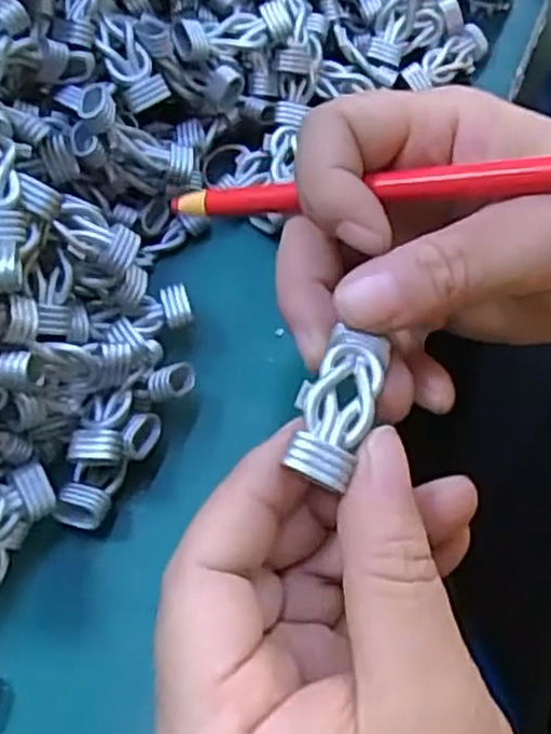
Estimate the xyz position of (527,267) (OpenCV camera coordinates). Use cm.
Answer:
(6.1, -2.4, 18.7)

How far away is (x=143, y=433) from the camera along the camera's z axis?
0.236 m

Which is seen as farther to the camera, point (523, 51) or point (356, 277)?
point (523, 51)

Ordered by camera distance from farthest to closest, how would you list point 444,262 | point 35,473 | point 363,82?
point 363,82 → point 35,473 → point 444,262

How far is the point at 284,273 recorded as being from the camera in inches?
8.25

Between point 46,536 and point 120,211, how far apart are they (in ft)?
0.346

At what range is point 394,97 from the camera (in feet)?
0.651

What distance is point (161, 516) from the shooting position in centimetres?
24.2

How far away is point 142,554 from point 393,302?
108mm

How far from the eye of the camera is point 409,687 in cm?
15.5

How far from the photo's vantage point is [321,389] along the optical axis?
17.8 centimetres

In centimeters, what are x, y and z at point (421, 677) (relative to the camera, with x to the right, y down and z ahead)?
(2.7, 5.7, 15.6)

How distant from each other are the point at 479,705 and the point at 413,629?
0.058 feet

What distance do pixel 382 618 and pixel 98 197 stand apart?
167 millimetres

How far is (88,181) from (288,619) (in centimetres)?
15.4

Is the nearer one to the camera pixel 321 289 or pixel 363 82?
pixel 321 289

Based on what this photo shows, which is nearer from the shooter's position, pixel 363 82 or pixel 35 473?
pixel 35 473

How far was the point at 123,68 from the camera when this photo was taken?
255 millimetres

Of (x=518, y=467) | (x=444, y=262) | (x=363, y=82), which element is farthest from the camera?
(x=518, y=467)

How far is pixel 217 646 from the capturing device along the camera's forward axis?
0.507ft

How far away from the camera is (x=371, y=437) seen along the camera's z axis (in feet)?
0.578

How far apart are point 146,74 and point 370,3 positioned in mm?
107

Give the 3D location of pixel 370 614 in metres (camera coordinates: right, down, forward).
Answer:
(0.019, 0.047, 0.161)
